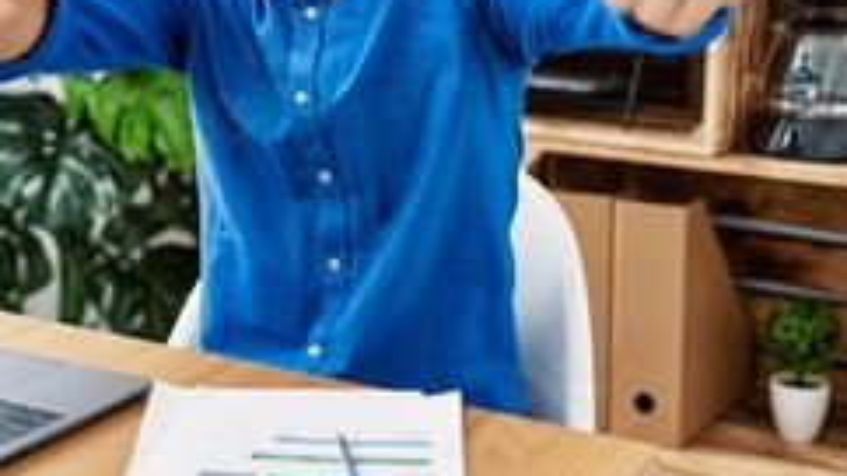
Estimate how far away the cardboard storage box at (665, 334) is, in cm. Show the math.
Edges: (636, 198), (684, 445)
True size: about 37.0 cm
Apparent size = sqrt((684 - 636)^2 + (445 - 198)^2) = 252 px
Focal length: about 1600 px
Depth = focal length * true size / apparent size = 1600 * 37.0 / 252 = 234.9 cm
